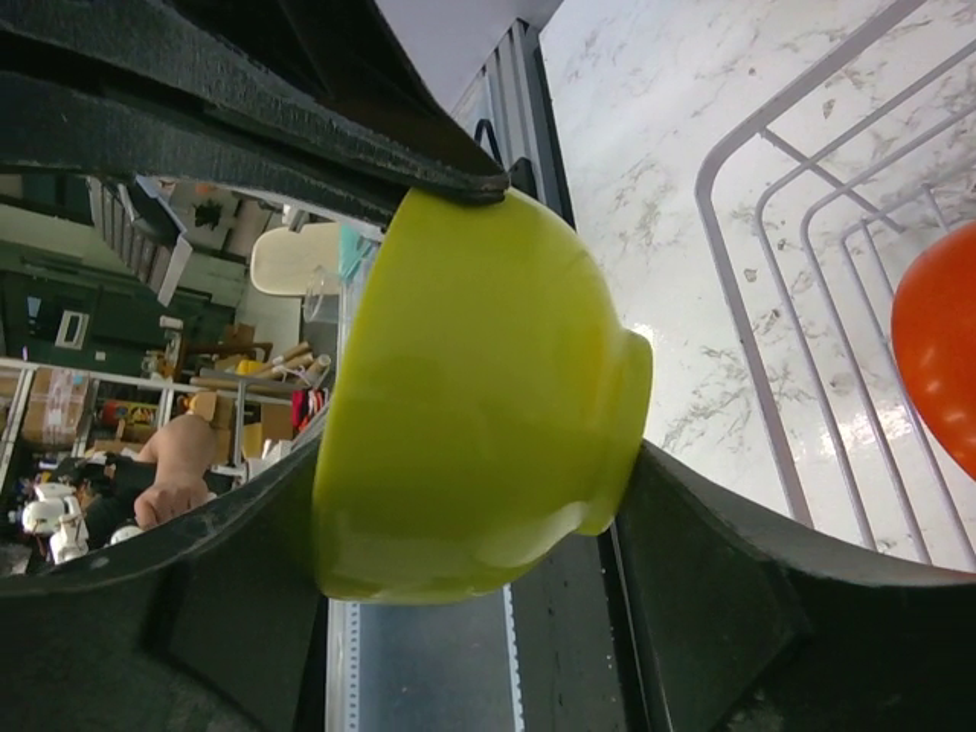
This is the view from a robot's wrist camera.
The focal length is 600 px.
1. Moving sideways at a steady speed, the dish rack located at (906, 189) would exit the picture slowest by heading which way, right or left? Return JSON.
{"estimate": "left"}
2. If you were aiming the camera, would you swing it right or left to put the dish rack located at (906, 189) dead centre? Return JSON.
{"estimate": "right"}
